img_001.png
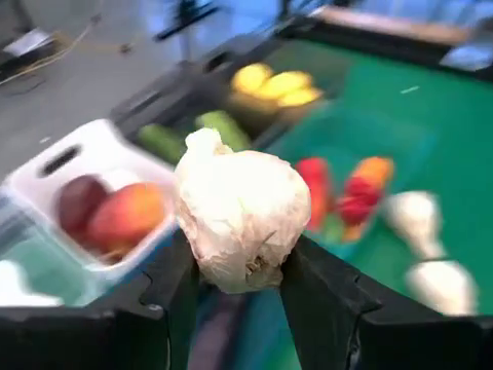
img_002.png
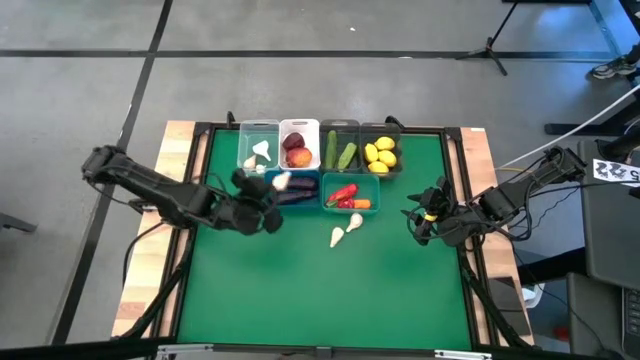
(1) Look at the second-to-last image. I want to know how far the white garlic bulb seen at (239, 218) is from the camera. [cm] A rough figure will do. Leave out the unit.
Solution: 8
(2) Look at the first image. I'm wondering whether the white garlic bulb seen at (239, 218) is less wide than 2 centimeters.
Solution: no
